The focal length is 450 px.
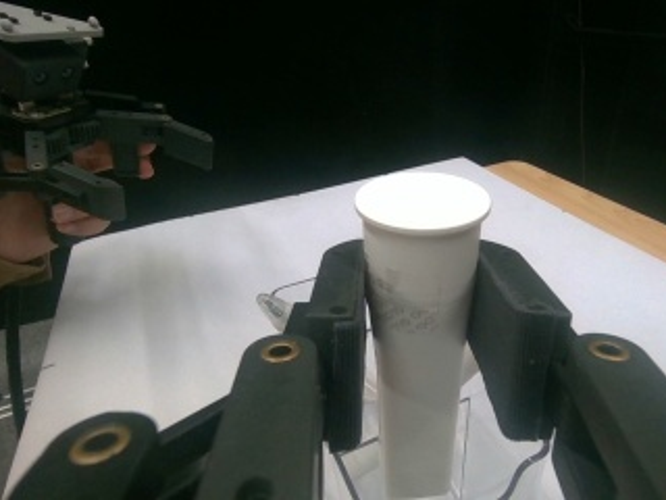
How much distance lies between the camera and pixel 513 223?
465 millimetres

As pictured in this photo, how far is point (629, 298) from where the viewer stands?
342 mm

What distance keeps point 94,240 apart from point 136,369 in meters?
0.23

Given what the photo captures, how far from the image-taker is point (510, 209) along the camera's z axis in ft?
1.62

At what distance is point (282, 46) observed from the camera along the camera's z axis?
812 millimetres

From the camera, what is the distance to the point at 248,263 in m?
0.44

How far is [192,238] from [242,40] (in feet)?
1.48

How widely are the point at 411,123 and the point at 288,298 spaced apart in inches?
33.52

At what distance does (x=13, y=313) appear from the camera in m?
0.46

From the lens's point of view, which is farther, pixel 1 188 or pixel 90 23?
pixel 90 23

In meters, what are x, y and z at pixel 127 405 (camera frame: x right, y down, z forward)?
(-0.131, 0.100, 0.303)

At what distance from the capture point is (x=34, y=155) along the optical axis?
0.893 ft

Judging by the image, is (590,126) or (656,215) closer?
(590,126)

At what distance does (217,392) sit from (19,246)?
0.621 ft

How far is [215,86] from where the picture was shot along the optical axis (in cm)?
79.6

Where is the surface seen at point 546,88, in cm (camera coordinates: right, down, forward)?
(59.0, -44.7, 120.0)

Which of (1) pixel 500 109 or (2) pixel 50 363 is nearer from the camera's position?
(2) pixel 50 363
